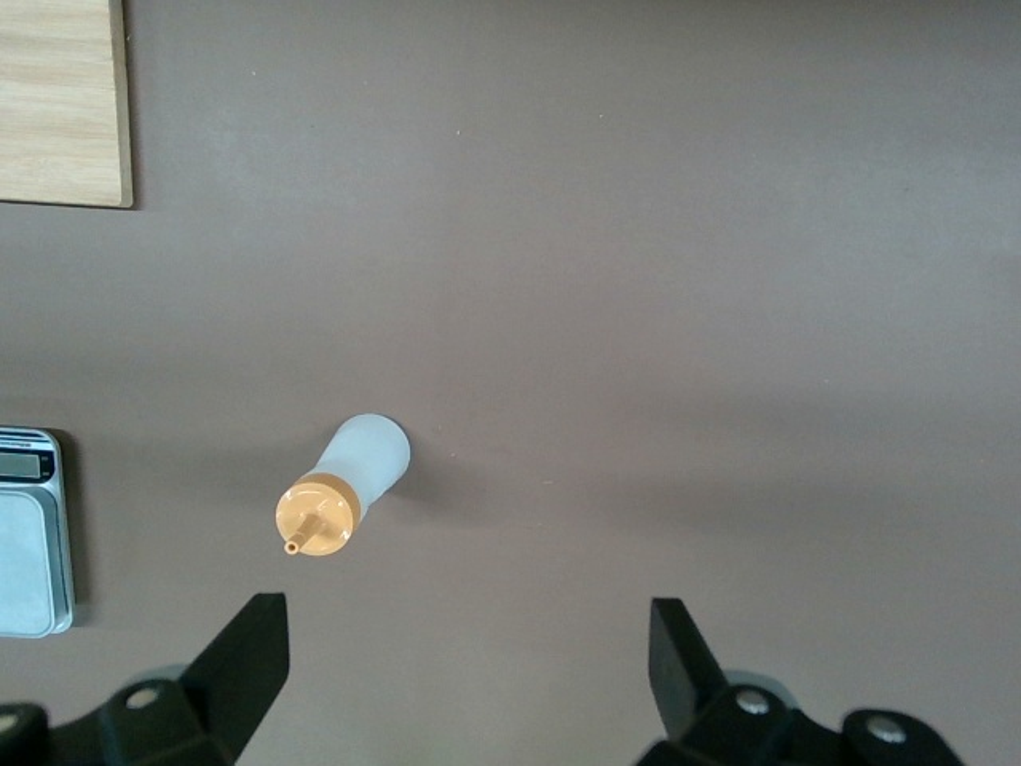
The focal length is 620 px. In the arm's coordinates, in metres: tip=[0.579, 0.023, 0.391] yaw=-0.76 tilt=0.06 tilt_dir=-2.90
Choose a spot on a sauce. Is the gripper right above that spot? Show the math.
Sauce: at (343, 489)
Spot straight below the gripper: (513, 378)
Gap right in the picture ≈ -0.112 m
Gap up in the picture ≈ -0.052 m
Picture right, in the arm's axes = (cos(yaw), sin(yaw)) = (cos(-0.76), sin(-0.76)) = (0.725, -0.689)
Picture up, in the arm's axes = (-sin(yaw), cos(yaw)) = (0.689, 0.725)
Move = gap right * picture right + gap up * picture up = -0.112 * (0.725, -0.689) + (-0.052) * (0.689, 0.725) = (-0.117, 0.039) m
New position = tip + move = (0.579, 0.023) + (-0.117, 0.039) = (0.462, 0.062) m
Distance to move = sqrt((-0.117)^2 + 0.039^2) = 0.123 m
Lined up (within 0.02 m)? 0.123 >= 0.02, so no
